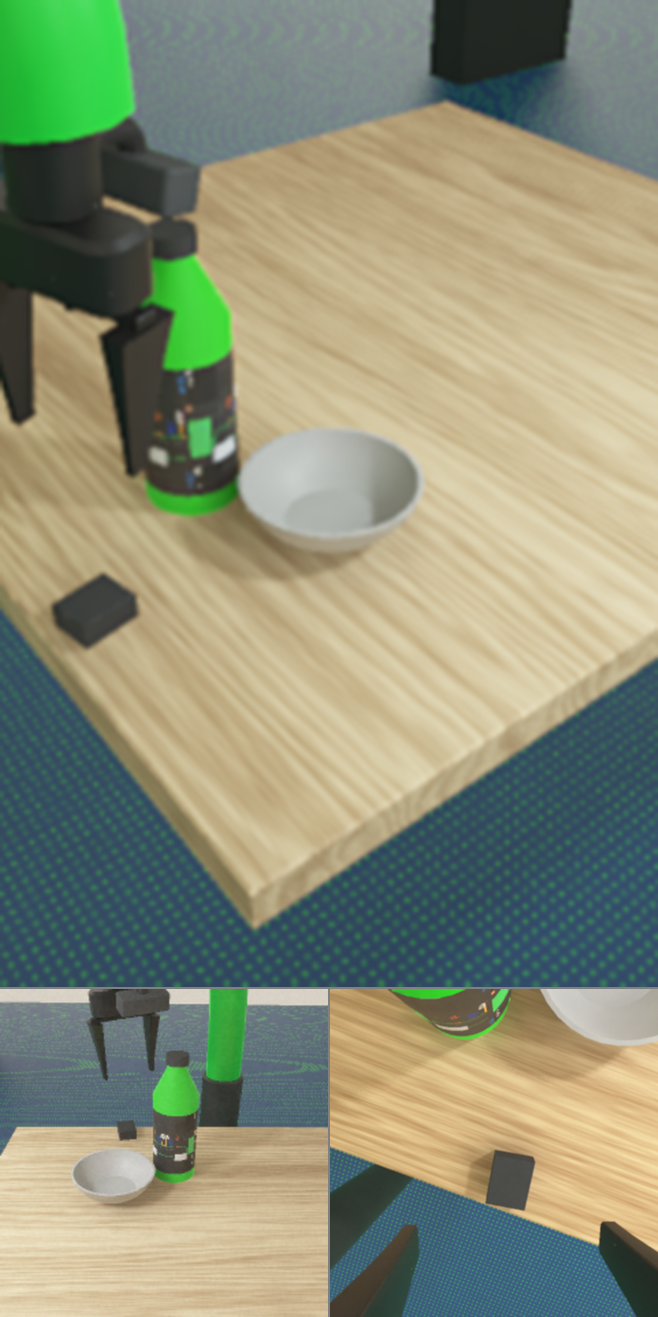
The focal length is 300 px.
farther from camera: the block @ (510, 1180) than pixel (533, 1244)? No
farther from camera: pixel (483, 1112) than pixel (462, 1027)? Yes
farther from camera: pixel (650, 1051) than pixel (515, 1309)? No
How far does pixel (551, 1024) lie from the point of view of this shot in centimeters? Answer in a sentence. Pixel (551, 1024) sits about 20.6 cm away.
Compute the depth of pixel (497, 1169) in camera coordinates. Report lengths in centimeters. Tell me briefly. Estimated at 21.3 cm.
